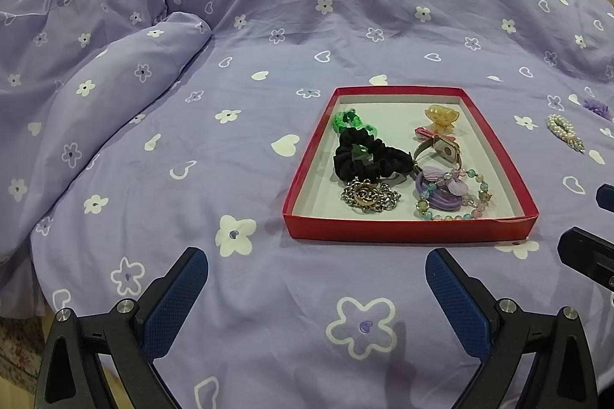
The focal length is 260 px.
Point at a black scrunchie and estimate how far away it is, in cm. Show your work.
Location: (388, 159)
Edge pixels: (335, 154), (409, 154)
Apparent span = 409 - 335 = 74 px
Actual span ≈ 7.5 cm
Distance from the camera = focal length × actual span / apparent span = 260 × 7.5 / 74 = 26.4 cm
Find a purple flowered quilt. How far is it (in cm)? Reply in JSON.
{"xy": [143, 134], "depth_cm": 40.1}
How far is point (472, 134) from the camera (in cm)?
30.3
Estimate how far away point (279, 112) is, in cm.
39.8
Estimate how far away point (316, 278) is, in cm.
17.4
